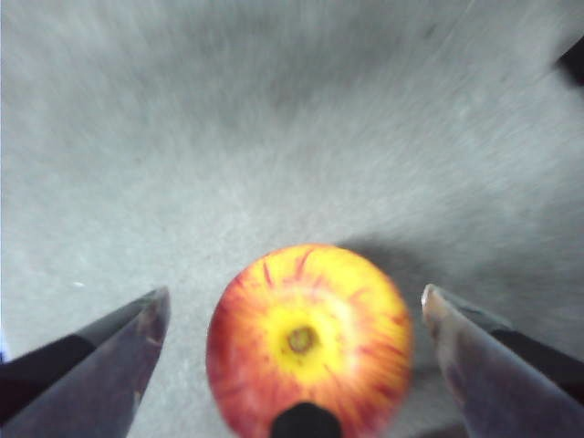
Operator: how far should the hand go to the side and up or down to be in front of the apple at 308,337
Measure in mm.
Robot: 3 right / 4 down
